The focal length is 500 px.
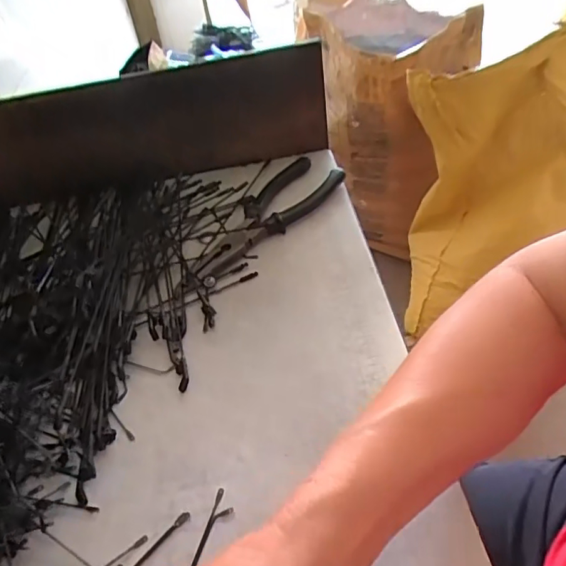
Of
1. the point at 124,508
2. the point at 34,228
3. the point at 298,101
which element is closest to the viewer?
the point at 124,508

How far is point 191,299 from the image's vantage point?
0.41m

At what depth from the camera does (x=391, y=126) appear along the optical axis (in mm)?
1069

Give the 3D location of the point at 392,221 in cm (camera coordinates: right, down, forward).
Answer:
(27.7, -15.5, 125.7)

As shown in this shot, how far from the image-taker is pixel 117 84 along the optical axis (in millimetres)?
477

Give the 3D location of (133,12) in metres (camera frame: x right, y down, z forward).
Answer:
(-0.683, -1.236, 2.269)

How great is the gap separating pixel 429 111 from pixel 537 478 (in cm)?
64.5

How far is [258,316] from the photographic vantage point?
393 millimetres

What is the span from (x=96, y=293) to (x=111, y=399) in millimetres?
85

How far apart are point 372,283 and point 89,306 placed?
22.4cm

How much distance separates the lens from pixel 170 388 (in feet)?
1.18

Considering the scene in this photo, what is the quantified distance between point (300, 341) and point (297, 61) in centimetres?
28.2

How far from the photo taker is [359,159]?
1.14 m

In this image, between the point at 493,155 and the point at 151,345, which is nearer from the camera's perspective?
the point at 151,345

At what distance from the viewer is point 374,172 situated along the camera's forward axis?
1.17 meters

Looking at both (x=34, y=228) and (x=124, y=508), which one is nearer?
(x=124, y=508)

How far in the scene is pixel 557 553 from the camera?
0.36 metres

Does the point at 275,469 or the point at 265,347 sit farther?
the point at 265,347

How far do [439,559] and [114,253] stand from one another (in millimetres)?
323

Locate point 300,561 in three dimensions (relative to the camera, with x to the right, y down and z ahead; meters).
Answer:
(0.006, 0.099, 0.177)

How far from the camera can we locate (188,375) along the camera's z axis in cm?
36.2

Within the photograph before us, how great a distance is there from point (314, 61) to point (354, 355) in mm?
296

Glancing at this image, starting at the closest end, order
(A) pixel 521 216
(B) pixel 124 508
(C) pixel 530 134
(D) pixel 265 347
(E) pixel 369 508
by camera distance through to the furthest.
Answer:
1. (E) pixel 369 508
2. (B) pixel 124 508
3. (D) pixel 265 347
4. (C) pixel 530 134
5. (A) pixel 521 216
